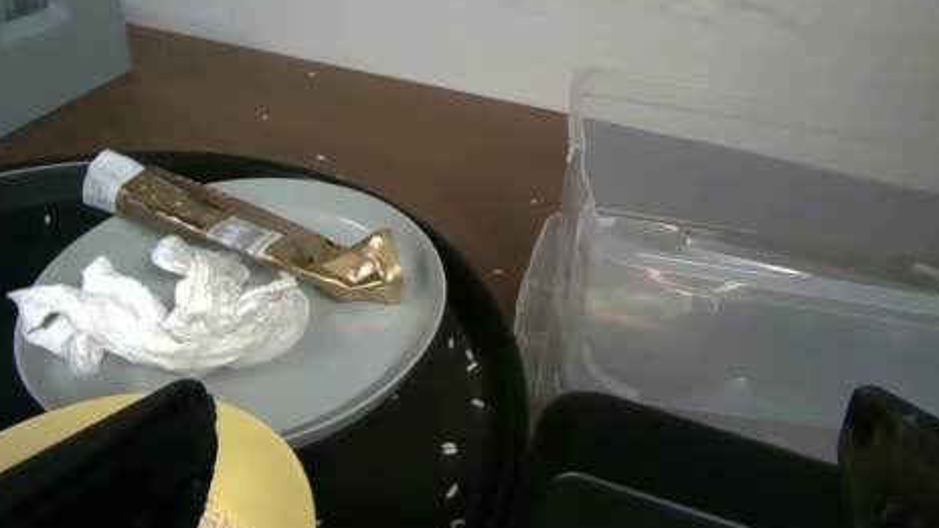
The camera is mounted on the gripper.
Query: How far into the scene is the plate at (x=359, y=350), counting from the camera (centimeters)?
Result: approximately 32.0 cm
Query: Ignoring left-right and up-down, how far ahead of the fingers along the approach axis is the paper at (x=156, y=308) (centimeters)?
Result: approximately 16.9 cm
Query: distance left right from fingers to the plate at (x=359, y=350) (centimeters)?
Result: 8.2 cm to the left
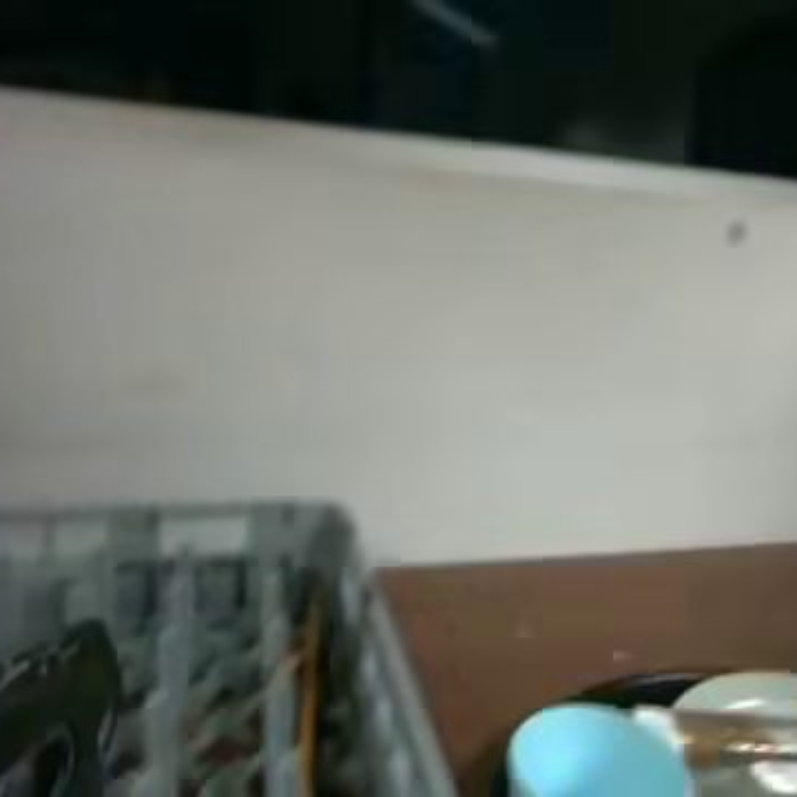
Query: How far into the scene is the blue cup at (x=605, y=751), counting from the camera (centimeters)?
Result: approximately 34.2 cm
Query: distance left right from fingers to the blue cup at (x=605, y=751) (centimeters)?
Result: 6.4 cm to the right
